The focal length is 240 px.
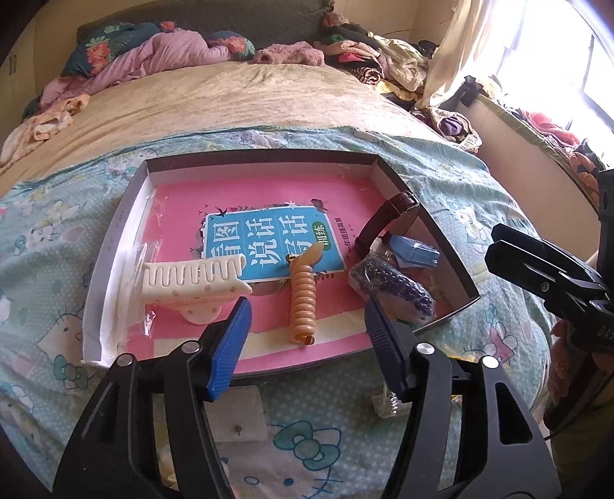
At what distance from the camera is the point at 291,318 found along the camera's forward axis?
15.6 centimetres

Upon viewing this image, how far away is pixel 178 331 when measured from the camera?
143 millimetres

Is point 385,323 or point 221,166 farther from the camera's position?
point 221,166

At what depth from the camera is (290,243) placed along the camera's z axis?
21.3 cm

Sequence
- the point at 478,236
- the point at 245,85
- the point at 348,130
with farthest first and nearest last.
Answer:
the point at 245,85
the point at 348,130
the point at 478,236

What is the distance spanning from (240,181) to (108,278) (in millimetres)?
180

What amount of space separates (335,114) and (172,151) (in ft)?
1.29

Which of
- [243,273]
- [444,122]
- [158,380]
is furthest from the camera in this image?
[444,122]

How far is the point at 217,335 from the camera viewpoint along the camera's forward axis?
0.08m

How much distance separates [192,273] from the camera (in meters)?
0.14

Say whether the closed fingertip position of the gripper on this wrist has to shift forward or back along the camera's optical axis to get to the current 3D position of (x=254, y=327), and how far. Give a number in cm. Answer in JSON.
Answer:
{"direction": "forward", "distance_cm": 2.9}

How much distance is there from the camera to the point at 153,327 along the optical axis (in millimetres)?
139

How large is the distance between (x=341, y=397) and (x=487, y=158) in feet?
6.14

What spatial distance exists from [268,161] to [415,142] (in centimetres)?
36.9

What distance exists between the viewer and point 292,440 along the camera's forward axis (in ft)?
0.38

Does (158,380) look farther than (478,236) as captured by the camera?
No

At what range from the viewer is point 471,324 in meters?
0.19

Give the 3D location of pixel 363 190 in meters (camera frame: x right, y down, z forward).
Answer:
(0.073, -0.071, 0.295)

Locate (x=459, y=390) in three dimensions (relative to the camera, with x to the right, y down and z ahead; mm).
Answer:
(55, 52, 59)

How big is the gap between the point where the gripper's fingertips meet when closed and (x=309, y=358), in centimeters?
4.7

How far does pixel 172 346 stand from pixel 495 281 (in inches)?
13.66

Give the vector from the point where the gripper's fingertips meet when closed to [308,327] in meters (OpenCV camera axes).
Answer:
(0.002, 0.019, 0.017)

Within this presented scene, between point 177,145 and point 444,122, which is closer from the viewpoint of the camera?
point 177,145

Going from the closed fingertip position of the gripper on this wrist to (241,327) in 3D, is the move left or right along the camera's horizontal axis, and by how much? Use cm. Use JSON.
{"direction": "left", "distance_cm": 2.9}

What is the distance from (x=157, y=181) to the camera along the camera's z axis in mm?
233

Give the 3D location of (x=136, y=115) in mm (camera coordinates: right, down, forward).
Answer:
(-416, -316, 401)

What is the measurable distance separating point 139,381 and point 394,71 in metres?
1.86
